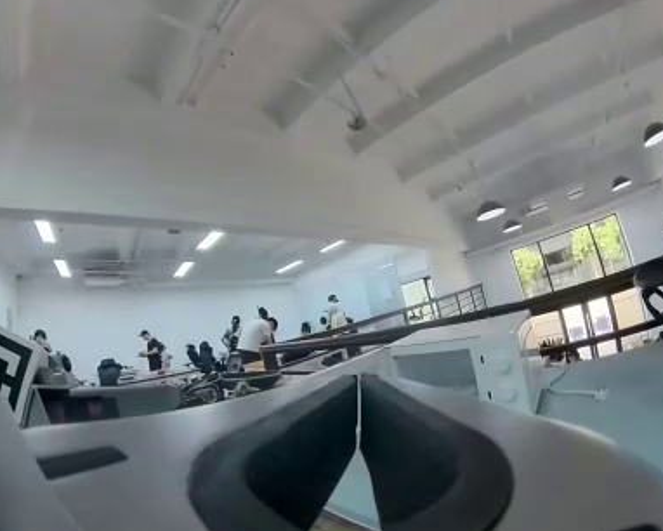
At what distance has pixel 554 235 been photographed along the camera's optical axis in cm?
457.2

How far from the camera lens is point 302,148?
11.014 ft

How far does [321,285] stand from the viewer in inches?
221.88

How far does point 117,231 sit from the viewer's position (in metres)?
3.868

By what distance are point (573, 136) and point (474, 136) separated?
2.090 meters

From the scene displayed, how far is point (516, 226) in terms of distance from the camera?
4900 millimetres

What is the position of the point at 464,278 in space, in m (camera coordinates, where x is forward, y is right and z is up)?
(5.438, 2.972, -0.324)

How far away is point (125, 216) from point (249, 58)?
185.0 cm

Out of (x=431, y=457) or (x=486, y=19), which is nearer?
(x=431, y=457)

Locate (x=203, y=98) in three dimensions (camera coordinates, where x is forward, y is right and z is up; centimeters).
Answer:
(239.6, -141.7, 177.0)

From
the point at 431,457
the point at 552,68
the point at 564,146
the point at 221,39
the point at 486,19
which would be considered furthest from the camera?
the point at 564,146

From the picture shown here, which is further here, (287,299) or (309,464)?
(287,299)

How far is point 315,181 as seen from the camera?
336.6 centimetres

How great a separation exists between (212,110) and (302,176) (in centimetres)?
133.5

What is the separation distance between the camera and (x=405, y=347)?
2.658 ft

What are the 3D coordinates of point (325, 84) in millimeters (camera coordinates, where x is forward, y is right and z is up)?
(2494, -103, 1976)

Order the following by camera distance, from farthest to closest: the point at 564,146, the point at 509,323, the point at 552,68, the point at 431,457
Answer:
1. the point at 564,146
2. the point at 552,68
3. the point at 509,323
4. the point at 431,457

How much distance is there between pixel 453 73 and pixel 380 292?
405.4cm

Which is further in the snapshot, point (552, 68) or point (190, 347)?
point (190, 347)

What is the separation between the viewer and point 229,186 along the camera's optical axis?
98.72 inches

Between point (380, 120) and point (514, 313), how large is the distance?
3643 millimetres

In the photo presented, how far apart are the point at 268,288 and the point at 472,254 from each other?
4714 mm

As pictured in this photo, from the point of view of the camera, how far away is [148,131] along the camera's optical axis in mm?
2009
